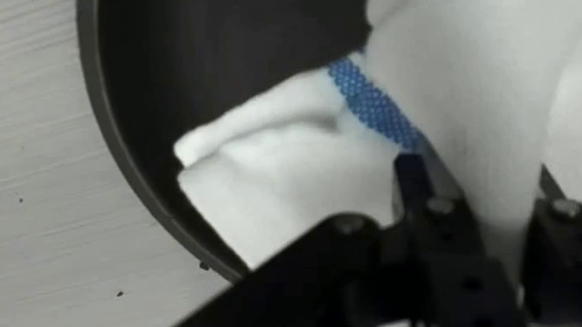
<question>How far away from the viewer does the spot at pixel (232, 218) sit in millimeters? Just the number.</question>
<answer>200</answer>
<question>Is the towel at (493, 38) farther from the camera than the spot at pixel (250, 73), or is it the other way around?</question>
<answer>spot at pixel (250, 73)</answer>
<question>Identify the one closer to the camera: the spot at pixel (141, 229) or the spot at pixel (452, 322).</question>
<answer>spot at pixel (452, 322)</answer>
